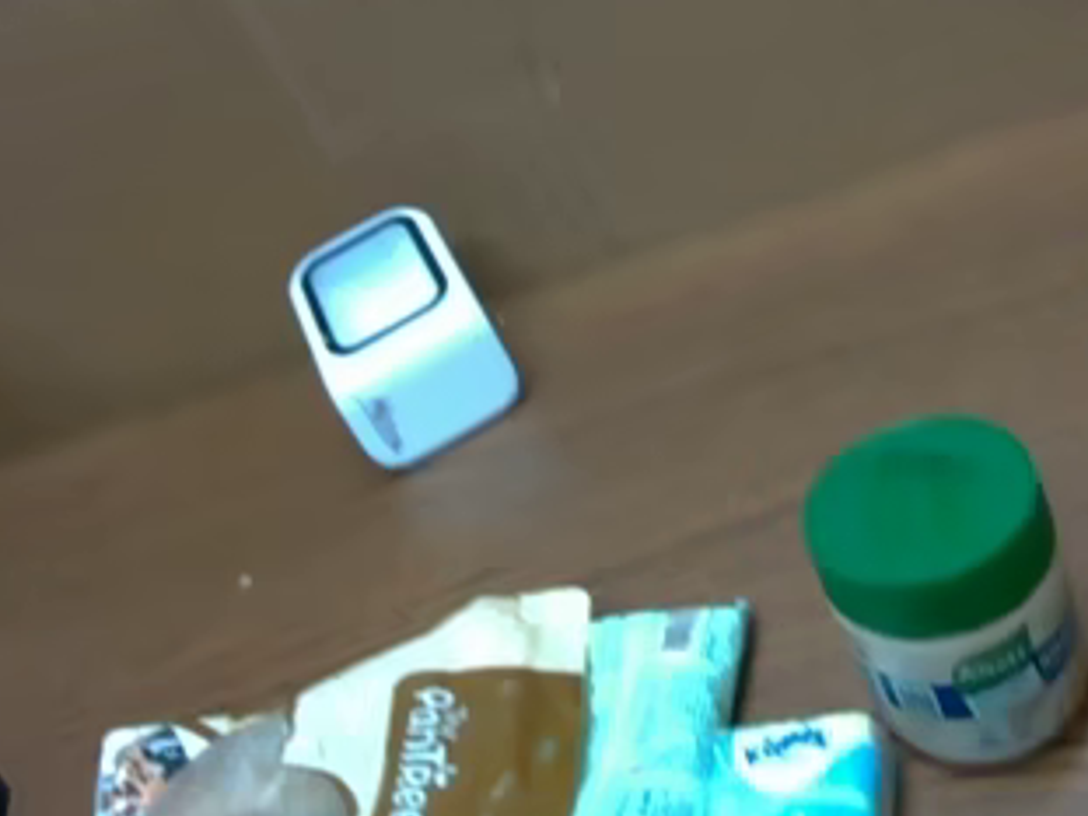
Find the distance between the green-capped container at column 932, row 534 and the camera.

Around 29.9cm.

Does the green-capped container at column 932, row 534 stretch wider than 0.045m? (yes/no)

yes

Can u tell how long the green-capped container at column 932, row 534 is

It measures roughly 9.9cm.

